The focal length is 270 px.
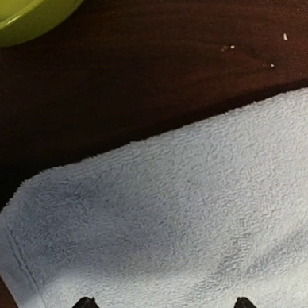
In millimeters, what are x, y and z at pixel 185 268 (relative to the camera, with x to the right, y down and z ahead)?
(17, 61, 133)

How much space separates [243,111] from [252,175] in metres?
0.034

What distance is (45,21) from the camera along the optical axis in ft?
0.364

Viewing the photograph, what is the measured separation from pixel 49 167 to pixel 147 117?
6.1 cm

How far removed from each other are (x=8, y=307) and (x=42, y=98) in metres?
0.143

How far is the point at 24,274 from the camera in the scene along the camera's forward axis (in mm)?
128

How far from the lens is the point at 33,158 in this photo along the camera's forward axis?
14.3 centimetres

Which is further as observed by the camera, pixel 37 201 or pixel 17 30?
pixel 37 201

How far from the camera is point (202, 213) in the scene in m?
0.132

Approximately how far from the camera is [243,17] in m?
0.135

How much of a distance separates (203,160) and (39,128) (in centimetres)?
9.2

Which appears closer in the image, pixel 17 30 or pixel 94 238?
pixel 17 30

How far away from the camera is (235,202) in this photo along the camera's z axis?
133 mm

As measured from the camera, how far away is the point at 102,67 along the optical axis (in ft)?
0.460

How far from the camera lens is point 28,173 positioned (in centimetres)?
14.3

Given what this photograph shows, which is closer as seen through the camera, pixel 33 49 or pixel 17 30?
pixel 17 30

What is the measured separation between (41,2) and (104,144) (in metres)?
0.079

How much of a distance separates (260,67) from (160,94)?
0.058 meters

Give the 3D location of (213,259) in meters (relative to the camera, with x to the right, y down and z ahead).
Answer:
(0.032, 0.056, 0.132)

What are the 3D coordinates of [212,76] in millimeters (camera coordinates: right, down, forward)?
(31, -42, 137)

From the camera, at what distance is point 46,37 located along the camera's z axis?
0.142 metres
